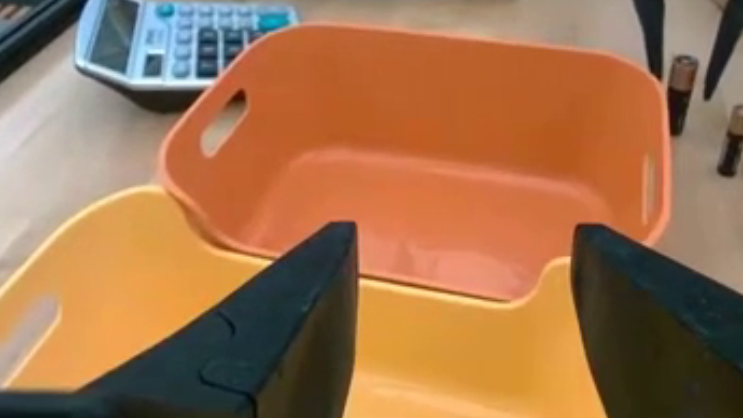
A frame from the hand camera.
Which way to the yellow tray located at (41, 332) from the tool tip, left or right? Left, I think.
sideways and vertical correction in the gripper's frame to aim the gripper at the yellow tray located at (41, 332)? You'd move 15.0 centimeters to the left and 10.3 centimeters down.
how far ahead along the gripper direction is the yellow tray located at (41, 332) It's 12.2 centimeters.
